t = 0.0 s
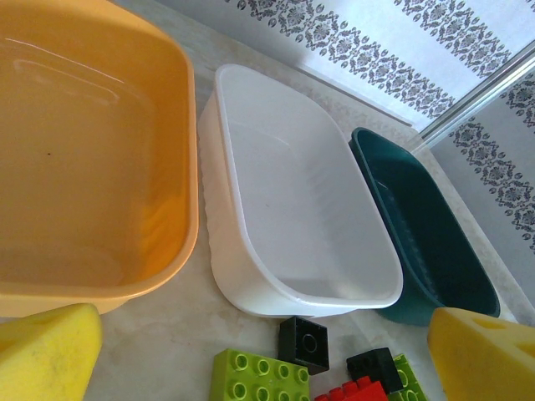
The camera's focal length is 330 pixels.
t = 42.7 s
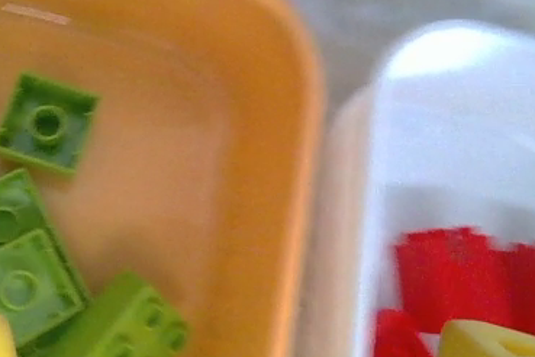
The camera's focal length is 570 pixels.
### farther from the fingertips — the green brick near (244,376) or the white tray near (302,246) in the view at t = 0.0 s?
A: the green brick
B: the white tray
B

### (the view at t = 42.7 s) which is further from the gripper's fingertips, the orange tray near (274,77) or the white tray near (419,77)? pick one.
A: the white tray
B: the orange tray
A

